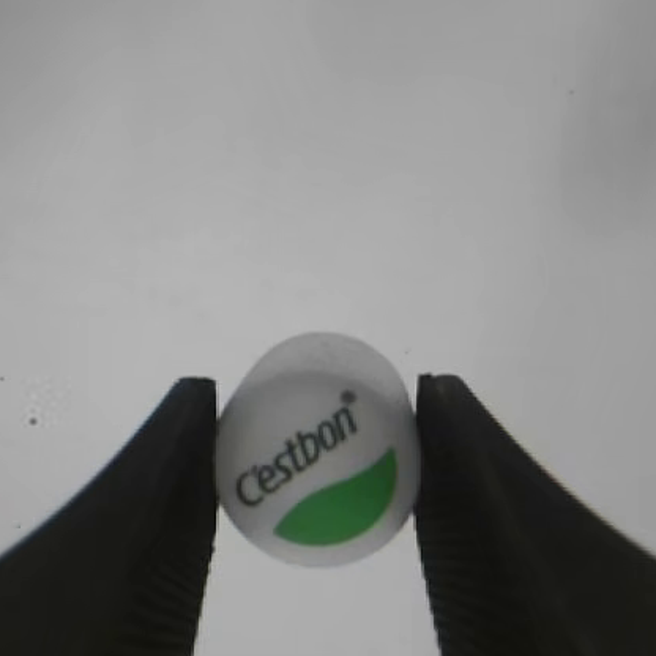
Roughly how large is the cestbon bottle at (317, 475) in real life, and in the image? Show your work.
True size ≈ 3.3 cm
Edges: (317, 333), (317, 565)
Size in the image = 565 − 333 = 232 px
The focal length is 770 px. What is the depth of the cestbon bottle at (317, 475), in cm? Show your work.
Distance = focal length × true size / size in the image = 770 × 3.3 / 232 = 11.0 cm
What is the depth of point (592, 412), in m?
0.228
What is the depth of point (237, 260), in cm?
21.6
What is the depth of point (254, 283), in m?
0.217
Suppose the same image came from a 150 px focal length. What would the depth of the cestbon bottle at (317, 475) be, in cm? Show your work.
Distance = focal length × true size / size in the image = 150 × 3.3 / 232 = 2.1 cm
